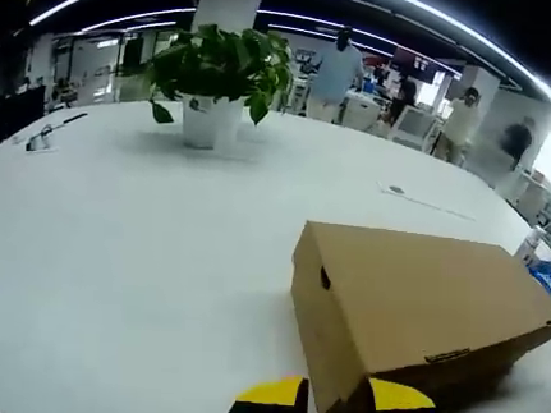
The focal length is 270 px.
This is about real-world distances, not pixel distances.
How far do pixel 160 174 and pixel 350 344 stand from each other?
1.516 ft

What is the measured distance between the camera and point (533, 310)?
154 millimetres

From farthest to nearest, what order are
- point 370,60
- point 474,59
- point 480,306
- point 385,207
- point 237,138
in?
point 370,60, point 474,59, point 237,138, point 385,207, point 480,306

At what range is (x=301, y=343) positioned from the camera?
0.229 metres

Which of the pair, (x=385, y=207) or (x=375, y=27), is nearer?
(x=385, y=207)

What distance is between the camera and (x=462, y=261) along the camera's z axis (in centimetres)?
20.3

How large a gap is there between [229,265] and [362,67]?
2798mm

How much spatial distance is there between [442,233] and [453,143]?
3190 mm

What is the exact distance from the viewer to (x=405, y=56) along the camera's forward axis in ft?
8.469

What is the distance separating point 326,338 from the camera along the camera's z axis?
0.167 m

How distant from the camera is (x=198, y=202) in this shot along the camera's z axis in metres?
0.417

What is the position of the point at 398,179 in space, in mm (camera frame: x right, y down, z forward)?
(323, -80, 670)

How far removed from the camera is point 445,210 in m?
0.574

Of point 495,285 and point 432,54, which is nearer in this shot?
point 495,285

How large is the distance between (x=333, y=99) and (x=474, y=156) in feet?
5.136

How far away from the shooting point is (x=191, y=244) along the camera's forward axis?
330 mm

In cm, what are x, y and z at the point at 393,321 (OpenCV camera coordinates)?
(6.6, 6.6, 13.4)
